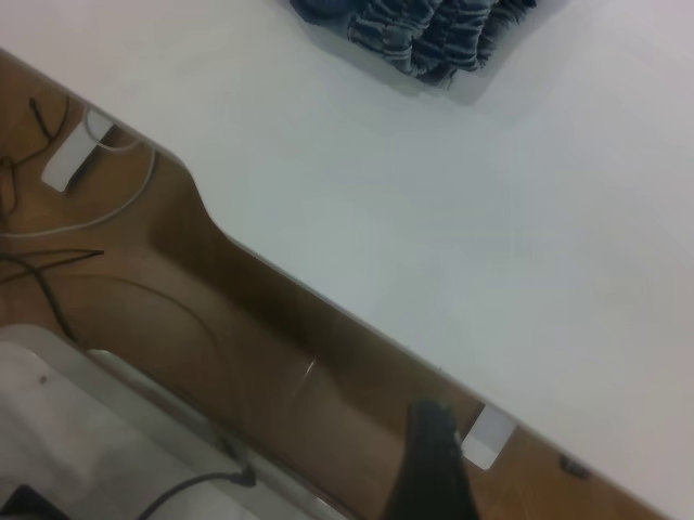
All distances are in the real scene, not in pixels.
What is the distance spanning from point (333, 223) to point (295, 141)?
5.8cm

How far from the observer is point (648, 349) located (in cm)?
35.4

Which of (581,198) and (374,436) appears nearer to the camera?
(581,198)

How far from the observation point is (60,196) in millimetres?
1241

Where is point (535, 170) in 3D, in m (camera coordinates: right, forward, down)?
(0.112, 0.383, -0.055)

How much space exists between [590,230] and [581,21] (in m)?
0.13

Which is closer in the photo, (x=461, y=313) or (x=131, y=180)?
(x=461, y=313)

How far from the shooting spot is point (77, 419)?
2.054 feet

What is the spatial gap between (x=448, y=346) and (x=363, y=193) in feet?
0.33

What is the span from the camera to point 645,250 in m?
0.37

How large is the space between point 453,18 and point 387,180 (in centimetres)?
9.4

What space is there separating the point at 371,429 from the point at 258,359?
22.7cm

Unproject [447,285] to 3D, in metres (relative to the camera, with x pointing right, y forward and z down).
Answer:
(0.060, 0.370, 0.011)

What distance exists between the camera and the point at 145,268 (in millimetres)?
1195

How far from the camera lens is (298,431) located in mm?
1107

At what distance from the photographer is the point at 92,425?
627 mm

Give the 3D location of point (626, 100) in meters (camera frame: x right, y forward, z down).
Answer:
(0.167, 0.390, -0.097)

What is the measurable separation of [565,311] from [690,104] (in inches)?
5.71

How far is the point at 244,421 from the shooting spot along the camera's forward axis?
111.8 cm

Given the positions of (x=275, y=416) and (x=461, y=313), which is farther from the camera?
(x=275, y=416)

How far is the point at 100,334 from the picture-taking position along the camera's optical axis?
3.851 feet
